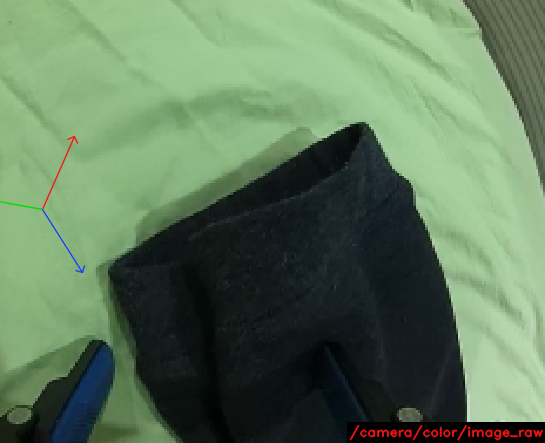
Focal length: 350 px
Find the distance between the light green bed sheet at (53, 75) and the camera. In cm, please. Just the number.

10.6

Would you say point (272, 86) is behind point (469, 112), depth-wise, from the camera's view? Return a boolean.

False

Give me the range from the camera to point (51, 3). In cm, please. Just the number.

10.4

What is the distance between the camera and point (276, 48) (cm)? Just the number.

16.3

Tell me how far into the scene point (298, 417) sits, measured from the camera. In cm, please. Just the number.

12.7

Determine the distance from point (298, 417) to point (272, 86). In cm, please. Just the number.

14.9

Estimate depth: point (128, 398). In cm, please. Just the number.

11.2

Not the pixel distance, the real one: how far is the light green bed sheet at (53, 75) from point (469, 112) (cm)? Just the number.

29.5

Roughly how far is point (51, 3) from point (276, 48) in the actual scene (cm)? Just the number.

11.0

